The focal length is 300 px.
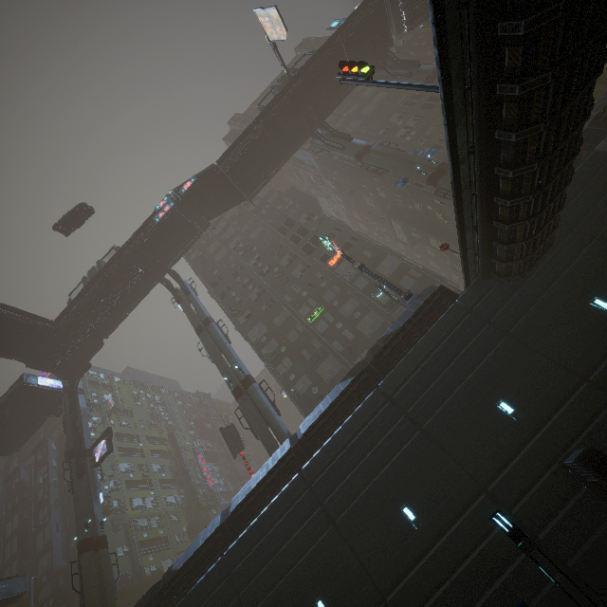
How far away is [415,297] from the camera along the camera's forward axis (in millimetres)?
18172

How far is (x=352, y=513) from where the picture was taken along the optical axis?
13.9 metres

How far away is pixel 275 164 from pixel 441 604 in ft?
120

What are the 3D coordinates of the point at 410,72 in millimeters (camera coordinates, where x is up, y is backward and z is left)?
(24635, -32375, -11382)

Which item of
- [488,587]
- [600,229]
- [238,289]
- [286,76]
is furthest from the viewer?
[238,289]

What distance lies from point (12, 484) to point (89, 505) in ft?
97.7

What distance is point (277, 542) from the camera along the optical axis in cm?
1487

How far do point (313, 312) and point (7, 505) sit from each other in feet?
171

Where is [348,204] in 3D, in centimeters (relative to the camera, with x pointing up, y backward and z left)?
(1641, -5025, -746)

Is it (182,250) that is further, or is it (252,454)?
(252,454)

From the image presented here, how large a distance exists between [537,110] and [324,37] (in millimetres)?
69148

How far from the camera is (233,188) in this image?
110 ft

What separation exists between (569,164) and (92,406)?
66.8 metres

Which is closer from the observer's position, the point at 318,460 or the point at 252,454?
the point at 318,460

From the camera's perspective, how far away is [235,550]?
51.3 ft

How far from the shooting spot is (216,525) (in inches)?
682

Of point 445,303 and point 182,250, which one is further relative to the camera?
point 182,250

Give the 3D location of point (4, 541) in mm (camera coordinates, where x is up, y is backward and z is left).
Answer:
(-31043, -39656, 39099)

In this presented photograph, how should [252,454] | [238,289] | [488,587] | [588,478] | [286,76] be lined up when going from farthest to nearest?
[252,454], [238,289], [286,76], [488,587], [588,478]

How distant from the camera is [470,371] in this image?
14195mm

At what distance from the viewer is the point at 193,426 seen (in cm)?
6856

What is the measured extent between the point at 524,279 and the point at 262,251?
30941mm

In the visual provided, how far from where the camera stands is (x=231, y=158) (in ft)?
103
